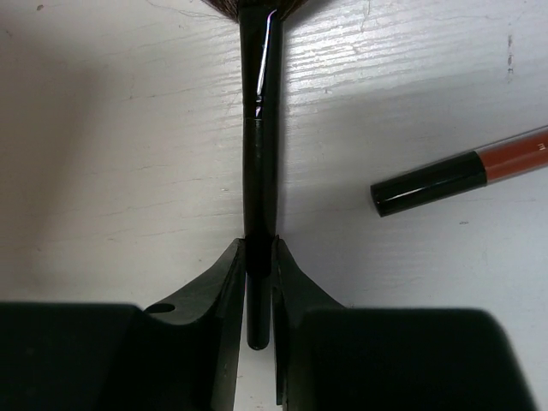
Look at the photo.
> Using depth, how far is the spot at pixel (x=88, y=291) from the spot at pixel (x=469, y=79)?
19.9 cm
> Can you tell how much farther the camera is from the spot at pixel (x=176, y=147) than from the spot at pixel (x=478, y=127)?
2.2 cm
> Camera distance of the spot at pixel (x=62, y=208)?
16.3 cm
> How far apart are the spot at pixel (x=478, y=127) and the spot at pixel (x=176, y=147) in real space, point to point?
11.9 cm
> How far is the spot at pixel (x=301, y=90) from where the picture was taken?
12.9 cm
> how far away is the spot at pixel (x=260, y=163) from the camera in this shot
13.0 cm
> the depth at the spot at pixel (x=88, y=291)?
17.5 cm
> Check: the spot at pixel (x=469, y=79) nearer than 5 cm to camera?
no
